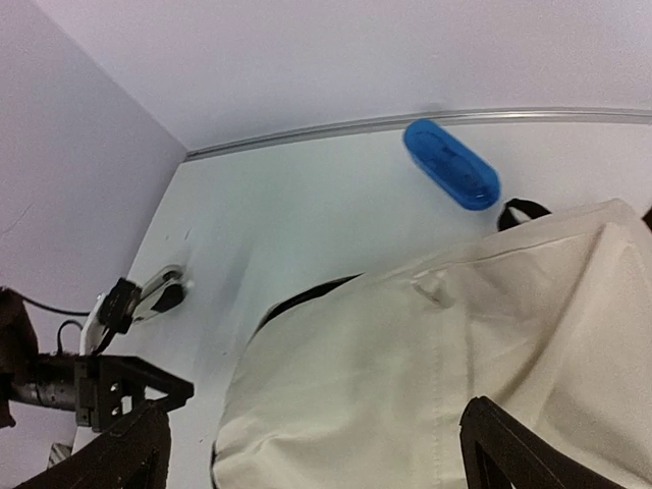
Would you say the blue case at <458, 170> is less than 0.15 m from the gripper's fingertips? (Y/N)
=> N
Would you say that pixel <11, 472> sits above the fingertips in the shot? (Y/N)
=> N
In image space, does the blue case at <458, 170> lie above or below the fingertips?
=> above
